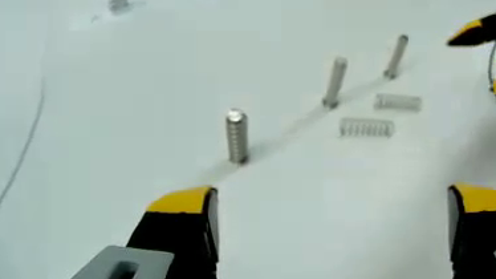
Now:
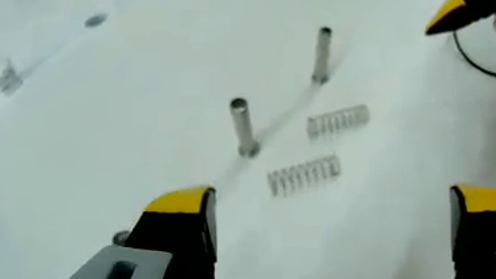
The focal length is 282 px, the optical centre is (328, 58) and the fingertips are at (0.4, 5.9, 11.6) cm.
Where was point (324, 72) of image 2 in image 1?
[394, 71]
